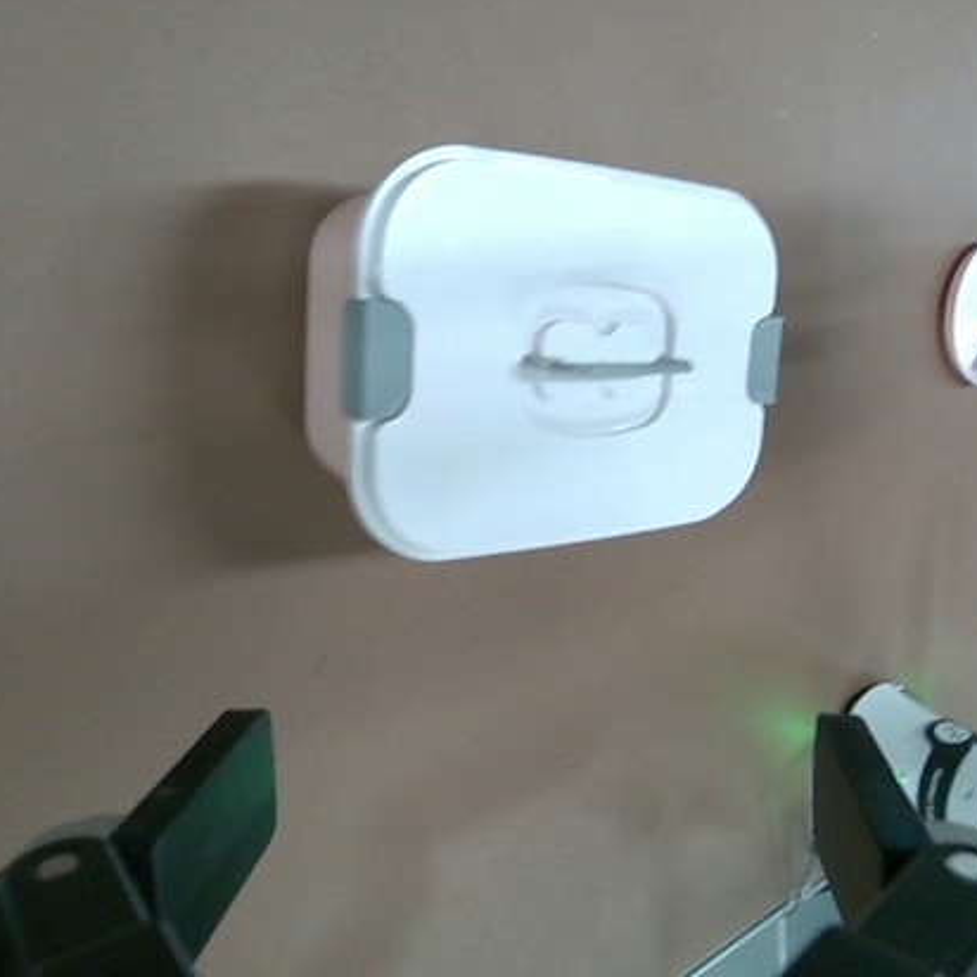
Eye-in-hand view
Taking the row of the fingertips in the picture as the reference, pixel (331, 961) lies below it.
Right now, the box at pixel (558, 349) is 0.411m from the gripper tips.
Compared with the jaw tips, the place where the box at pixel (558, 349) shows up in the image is higher.
